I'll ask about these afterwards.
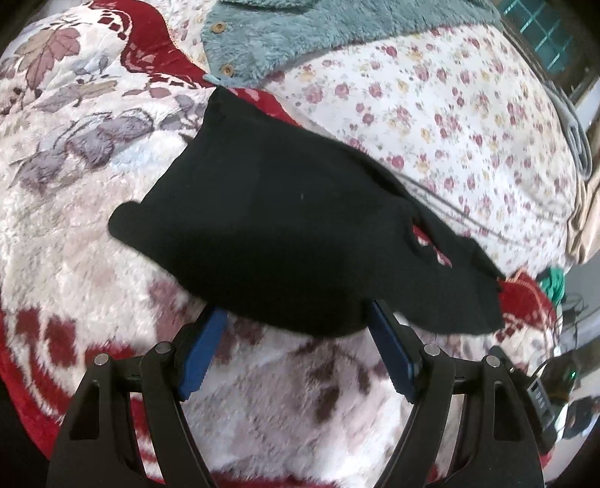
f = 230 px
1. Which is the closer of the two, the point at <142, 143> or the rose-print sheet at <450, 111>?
Going with the point at <142, 143>.
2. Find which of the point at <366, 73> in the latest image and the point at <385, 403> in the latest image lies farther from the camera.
The point at <366, 73> in the latest image is further away.
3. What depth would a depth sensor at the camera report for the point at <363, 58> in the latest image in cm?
I'd say 31.3 cm.
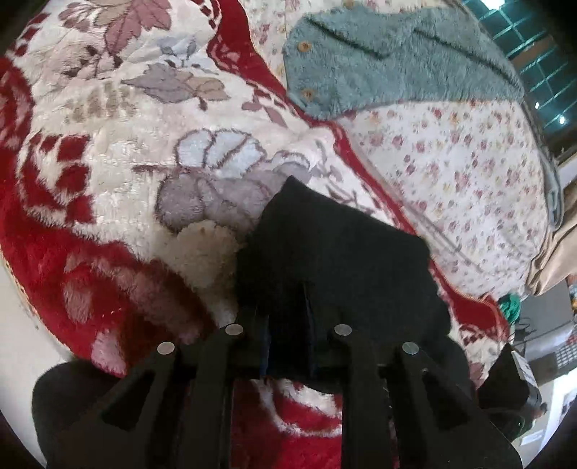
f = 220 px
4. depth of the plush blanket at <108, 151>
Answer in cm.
Maybe 11.1 cm.
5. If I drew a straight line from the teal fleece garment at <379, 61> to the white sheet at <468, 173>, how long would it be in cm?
Looks like 35.6 cm.
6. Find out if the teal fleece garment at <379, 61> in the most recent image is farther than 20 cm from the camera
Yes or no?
Yes.
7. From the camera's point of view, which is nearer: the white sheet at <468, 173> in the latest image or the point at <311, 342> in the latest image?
That would be the point at <311, 342> in the latest image.
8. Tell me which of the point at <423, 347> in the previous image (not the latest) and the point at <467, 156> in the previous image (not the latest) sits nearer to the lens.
Pretty sure it's the point at <423, 347> in the previous image (not the latest).
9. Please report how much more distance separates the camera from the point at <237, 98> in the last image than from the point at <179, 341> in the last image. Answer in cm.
14.8 cm more distance.
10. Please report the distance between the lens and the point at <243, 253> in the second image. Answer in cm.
12.6 cm or so.
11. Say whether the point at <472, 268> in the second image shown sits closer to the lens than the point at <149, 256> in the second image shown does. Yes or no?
No.
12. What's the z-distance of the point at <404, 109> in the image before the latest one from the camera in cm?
I'd estimate 33.9 cm.
